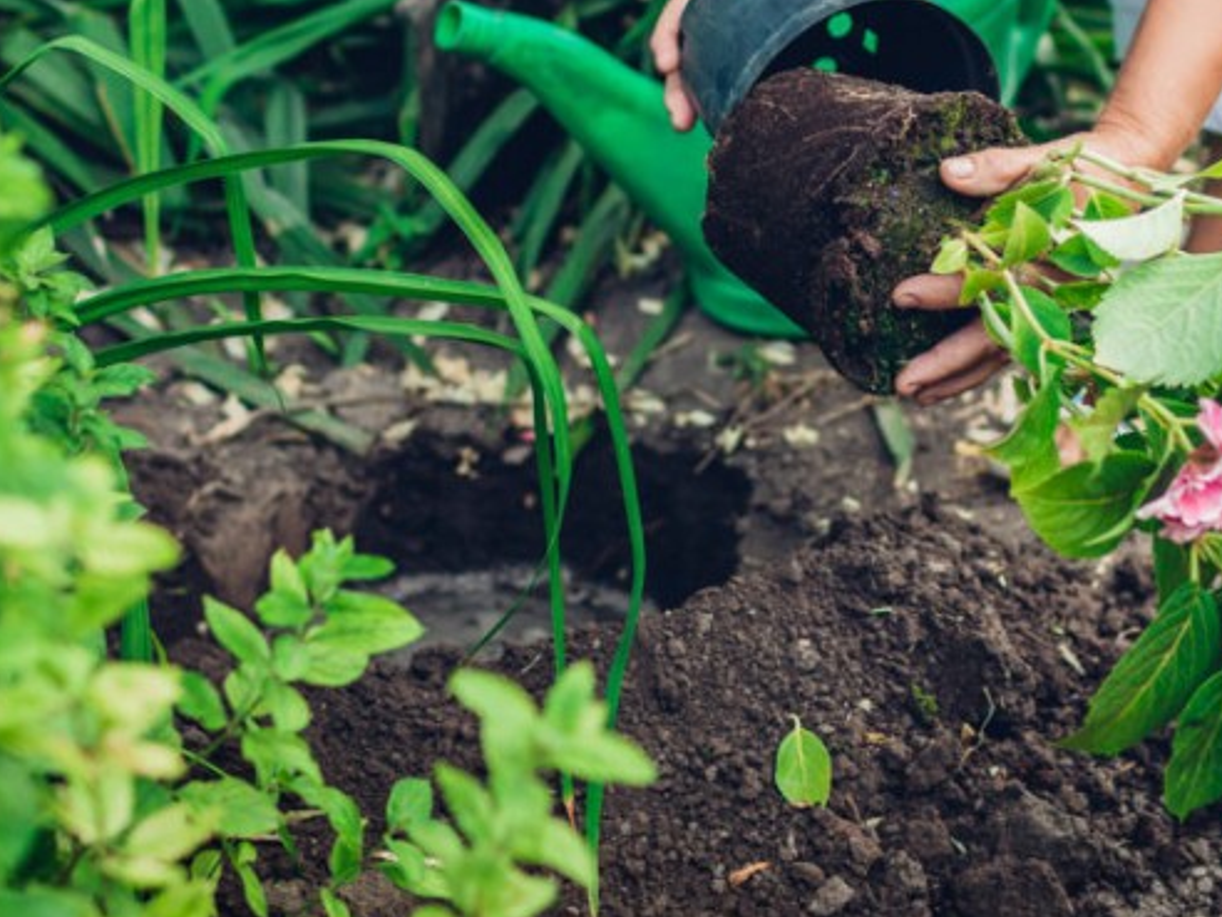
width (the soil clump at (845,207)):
15 cm
